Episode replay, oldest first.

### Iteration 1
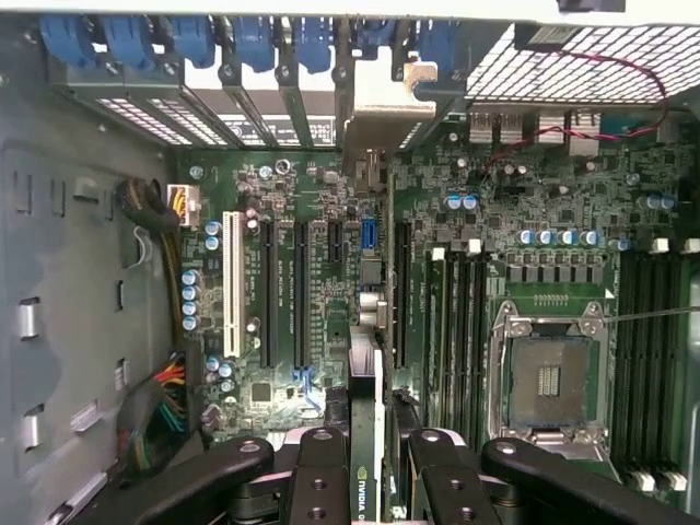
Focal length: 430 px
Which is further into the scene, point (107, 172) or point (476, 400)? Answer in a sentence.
Of the pair point (107, 172) and point (476, 400), the one farther out is point (476, 400).

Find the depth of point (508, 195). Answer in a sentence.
From the look of it, point (508, 195) is 10.2 inches from the camera.

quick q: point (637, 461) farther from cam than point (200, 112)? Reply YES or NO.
YES

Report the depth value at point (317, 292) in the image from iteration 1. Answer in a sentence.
The distance from the camera to point (317, 292) in the image from iteration 1 is 10.5 inches.


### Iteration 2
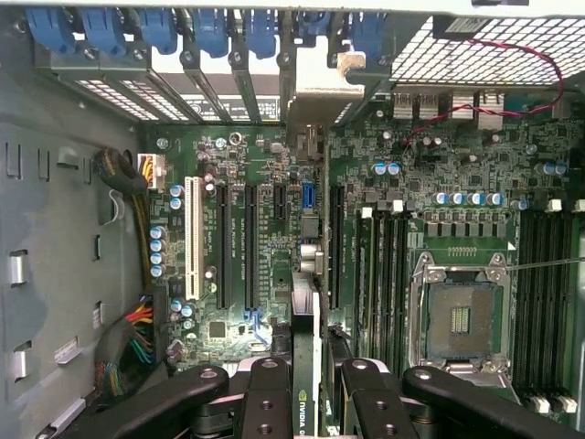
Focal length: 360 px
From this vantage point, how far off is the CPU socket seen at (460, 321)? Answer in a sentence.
The CPU socket seen at (460, 321) has a depth from the camera of 10.6 inches.

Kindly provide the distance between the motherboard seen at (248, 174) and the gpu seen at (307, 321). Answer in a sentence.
distance from the motherboard seen at (248, 174) to the gpu seen at (307, 321) is roughly 6.0 inches

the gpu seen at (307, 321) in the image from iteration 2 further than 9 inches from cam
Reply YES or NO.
NO

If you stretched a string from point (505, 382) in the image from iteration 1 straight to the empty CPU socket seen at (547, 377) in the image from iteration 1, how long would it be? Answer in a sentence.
From point (505, 382) in the image from iteration 1 to the empty CPU socket seen at (547, 377) in the image from iteration 1 it is 1.1 inches.

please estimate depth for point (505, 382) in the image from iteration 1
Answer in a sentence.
The range from the camera to point (505, 382) in the image from iteration 1 is 10.7 inches.

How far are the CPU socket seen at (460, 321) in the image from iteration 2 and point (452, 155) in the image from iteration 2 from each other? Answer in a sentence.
Going straight from the CPU socket seen at (460, 321) in the image from iteration 2 to point (452, 155) in the image from iteration 2 covers 4.9 inches.

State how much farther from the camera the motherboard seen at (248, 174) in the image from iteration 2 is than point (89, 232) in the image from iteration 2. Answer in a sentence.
Behind point (89, 232) in the image from iteration 2, at a greater camera distance, sits the motherboard seen at (248, 174) in the image from iteration 2, by 2.6 inches.

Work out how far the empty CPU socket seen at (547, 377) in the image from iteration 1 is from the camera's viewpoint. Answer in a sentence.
The camera depth at the empty CPU socket seen at (547, 377) in the image from iteration 1 is 10.7 inches.

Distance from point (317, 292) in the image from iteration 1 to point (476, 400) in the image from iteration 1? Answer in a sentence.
The distance of point (476, 400) in the image from iteration 1 from point (317, 292) in the image from iteration 1 is about 4.8 inches.

